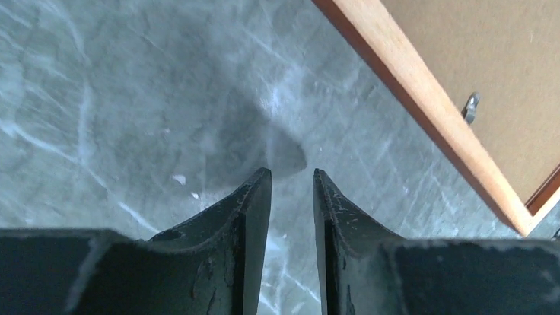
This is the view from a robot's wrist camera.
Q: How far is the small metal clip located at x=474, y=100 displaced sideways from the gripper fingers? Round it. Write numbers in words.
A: Right: ten centimetres.
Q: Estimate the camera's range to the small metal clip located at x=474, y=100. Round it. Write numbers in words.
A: Eighteen centimetres.
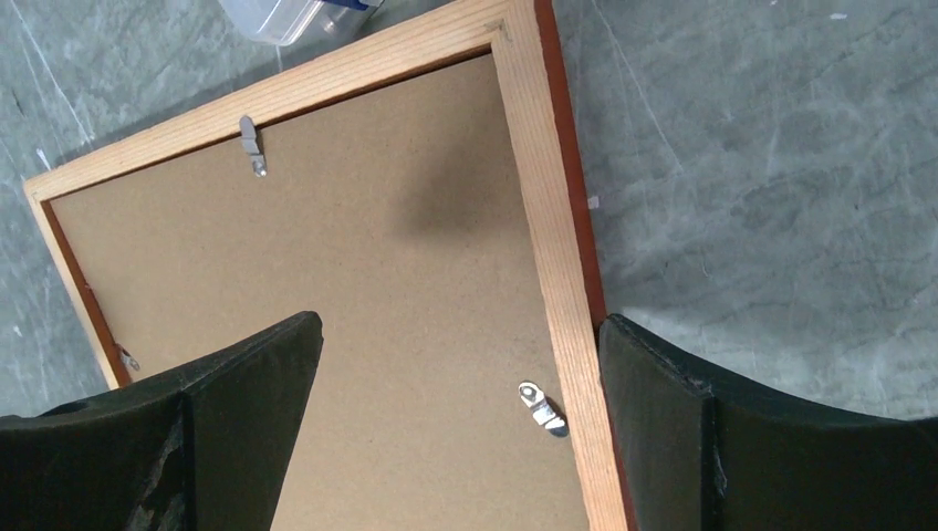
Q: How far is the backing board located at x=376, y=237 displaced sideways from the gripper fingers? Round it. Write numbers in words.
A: Left: three centimetres.
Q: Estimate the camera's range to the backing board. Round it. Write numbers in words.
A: Eighteen centimetres.
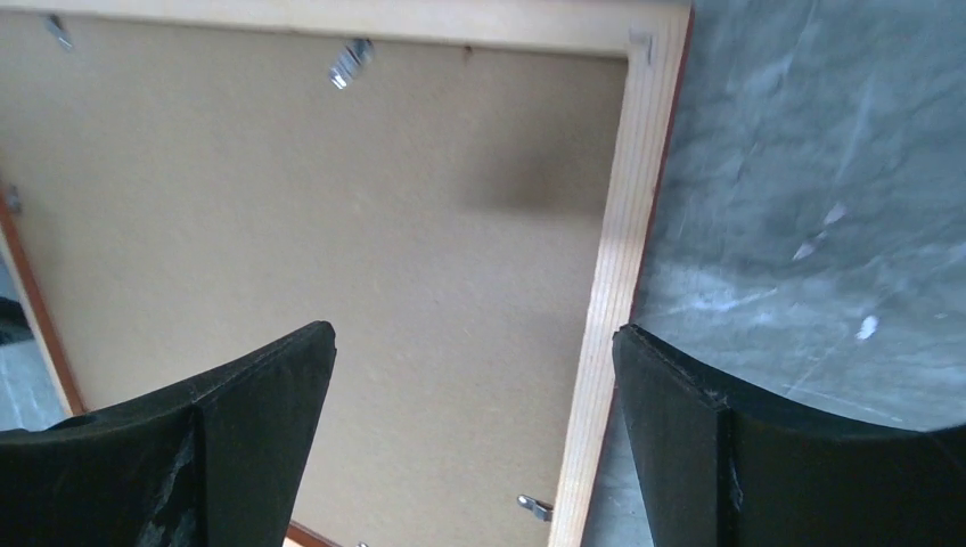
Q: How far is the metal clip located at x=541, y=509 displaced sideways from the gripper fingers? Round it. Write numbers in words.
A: Right: three centimetres.
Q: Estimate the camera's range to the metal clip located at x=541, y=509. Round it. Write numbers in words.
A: Twenty-four centimetres.
